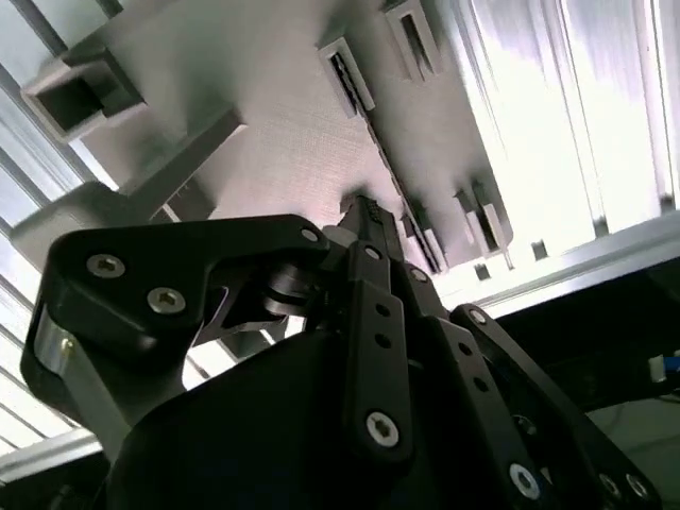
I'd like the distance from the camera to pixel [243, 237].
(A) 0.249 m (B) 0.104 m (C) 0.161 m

(B) 0.104 m

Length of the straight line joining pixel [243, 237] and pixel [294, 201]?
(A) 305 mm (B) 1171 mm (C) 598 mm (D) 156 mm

(D) 156 mm

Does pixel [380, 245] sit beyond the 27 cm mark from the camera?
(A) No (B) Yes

(A) No

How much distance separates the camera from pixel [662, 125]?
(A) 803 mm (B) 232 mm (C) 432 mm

(B) 232 mm

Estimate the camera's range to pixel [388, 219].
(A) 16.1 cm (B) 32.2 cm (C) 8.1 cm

(A) 16.1 cm

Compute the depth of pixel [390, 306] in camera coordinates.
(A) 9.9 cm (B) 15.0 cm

(A) 9.9 cm

